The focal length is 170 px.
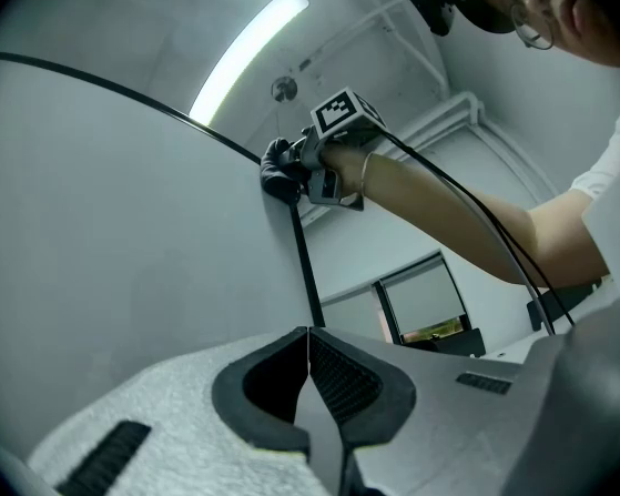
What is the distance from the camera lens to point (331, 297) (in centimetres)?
206.8

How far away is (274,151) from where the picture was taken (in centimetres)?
29.4

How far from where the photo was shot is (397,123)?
1567 millimetres

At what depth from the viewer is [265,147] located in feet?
6.782

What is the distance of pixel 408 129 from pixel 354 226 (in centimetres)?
126.0

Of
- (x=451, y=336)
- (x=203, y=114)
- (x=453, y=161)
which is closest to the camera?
(x=203, y=114)

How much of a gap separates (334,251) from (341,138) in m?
1.959

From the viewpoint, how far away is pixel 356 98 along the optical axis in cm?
16.6

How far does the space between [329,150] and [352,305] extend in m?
2.000

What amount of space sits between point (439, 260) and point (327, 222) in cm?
145.0

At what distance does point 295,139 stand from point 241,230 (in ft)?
7.759

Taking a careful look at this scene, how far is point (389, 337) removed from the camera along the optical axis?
1.599m

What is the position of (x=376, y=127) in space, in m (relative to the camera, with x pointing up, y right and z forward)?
(0.155, 0.086, 0.179)

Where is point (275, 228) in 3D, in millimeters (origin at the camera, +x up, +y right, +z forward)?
(31, -53, 255)

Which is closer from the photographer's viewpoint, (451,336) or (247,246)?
(247,246)

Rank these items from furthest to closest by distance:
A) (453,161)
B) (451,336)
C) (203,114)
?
(453,161) > (451,336) > (203,114)

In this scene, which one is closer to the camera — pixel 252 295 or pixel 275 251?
pixel 252 295

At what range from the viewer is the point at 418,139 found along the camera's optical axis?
4.597 ft

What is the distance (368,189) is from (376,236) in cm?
178.1

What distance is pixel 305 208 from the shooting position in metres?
2.143

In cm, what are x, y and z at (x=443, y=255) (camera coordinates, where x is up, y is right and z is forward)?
(-7.5, 130.3, 139.1)

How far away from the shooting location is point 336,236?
7.111 feet
